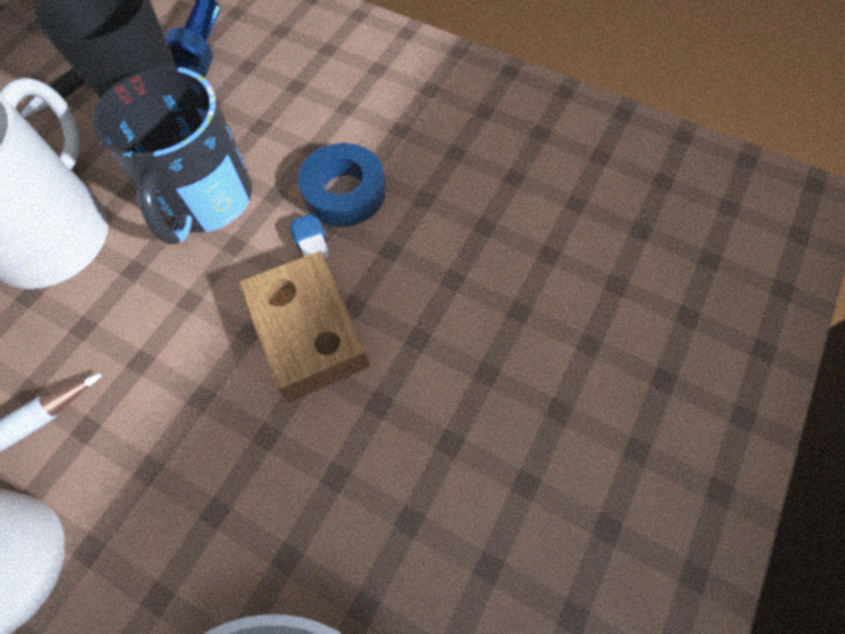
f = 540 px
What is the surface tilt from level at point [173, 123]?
~89 degrees.
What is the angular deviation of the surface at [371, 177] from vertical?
~90 degrees.
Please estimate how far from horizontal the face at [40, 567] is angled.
~88 degrees.
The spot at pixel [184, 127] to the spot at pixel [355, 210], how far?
~14cm.
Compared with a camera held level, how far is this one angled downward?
~65 degrees.
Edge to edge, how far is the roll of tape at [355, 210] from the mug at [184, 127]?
~4cm.
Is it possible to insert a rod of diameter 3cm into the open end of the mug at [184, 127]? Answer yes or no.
Yes.
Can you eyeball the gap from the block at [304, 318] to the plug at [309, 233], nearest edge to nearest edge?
~1cm.
